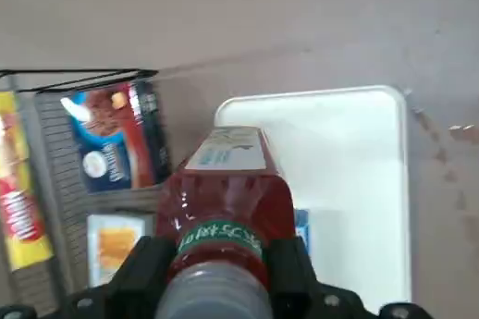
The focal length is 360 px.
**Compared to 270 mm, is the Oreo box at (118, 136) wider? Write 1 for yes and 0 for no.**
0

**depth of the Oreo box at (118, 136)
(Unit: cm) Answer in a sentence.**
The Oreo box at (118, 136) has a depth from the camera of 52.1 cm.

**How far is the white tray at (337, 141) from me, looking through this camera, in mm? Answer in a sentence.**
From the lens, the white tray at (337, 141) is about 513 mm away.

